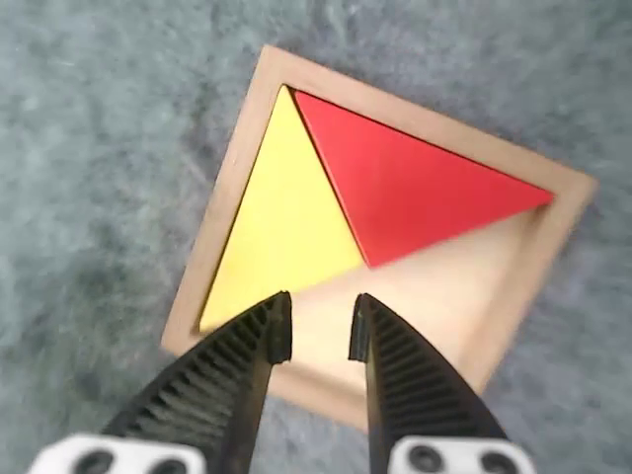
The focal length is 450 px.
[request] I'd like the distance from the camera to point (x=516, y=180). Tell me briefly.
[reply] 15.9 cm, roughly.
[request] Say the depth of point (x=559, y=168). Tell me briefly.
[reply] Depth: 15.7 cm.
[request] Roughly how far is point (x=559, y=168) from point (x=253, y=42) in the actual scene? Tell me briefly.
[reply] roughly 11.9 cm
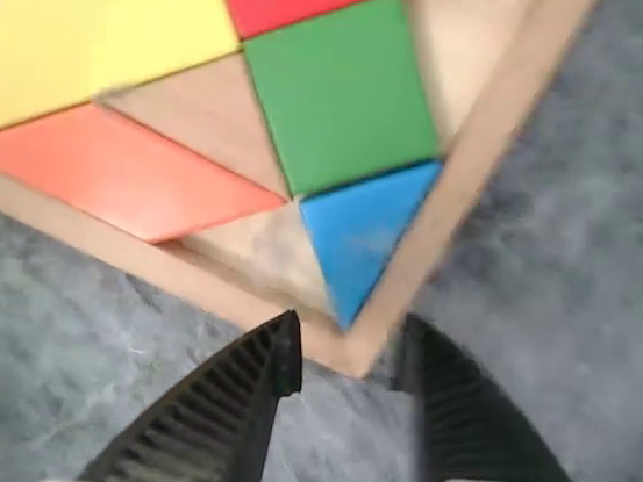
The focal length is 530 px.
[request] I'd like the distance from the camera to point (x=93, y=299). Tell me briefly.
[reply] 15.0 cm, roughly.
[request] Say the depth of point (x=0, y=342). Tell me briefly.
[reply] Depth: 15.6 cm.
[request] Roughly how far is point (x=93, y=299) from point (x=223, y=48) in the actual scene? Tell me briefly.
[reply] roughly 7.8 cm
